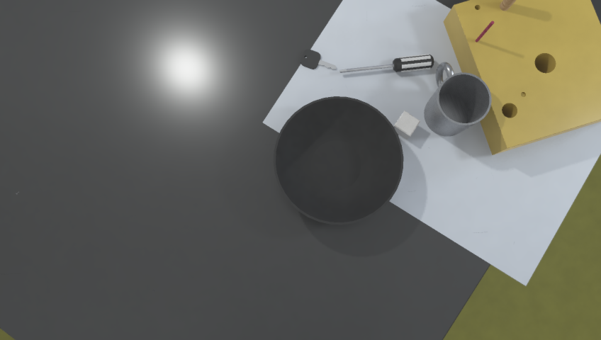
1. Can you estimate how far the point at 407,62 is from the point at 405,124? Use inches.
3.7 inches
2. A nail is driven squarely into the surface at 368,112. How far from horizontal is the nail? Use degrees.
23°
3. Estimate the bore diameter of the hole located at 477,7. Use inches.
0.3 inches
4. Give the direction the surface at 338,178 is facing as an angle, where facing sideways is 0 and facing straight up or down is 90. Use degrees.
90°
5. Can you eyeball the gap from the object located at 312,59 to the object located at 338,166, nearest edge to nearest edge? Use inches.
2.9 inches
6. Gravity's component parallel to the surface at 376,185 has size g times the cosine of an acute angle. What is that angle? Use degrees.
42°
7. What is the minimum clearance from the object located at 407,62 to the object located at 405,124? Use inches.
2.4 inches
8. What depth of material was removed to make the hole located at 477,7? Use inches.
0.3 inches
